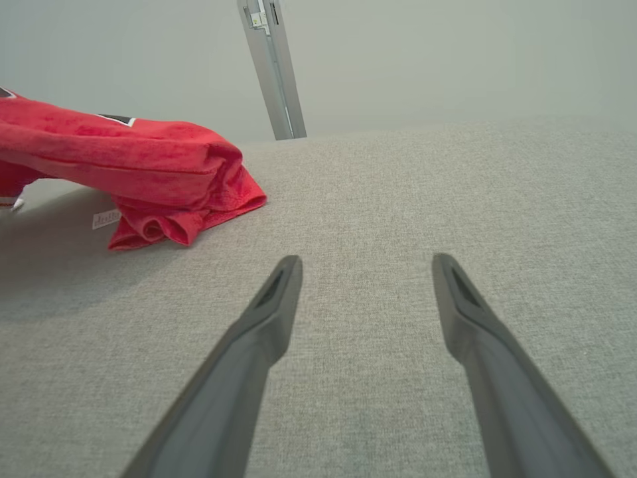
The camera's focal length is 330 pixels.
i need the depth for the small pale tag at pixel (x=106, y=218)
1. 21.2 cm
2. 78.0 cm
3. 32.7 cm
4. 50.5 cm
3
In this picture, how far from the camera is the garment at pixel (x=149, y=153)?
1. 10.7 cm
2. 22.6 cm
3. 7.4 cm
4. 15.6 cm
2
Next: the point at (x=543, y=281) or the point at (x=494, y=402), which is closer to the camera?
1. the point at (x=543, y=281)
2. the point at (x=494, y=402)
2
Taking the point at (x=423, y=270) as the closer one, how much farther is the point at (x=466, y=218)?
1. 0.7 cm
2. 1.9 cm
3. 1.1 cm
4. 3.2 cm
4
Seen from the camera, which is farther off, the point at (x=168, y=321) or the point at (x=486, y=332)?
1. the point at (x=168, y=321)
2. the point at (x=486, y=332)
1
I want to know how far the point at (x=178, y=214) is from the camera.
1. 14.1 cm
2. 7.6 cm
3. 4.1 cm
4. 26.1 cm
4
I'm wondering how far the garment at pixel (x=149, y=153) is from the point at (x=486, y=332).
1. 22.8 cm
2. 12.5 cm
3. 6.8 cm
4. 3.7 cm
1
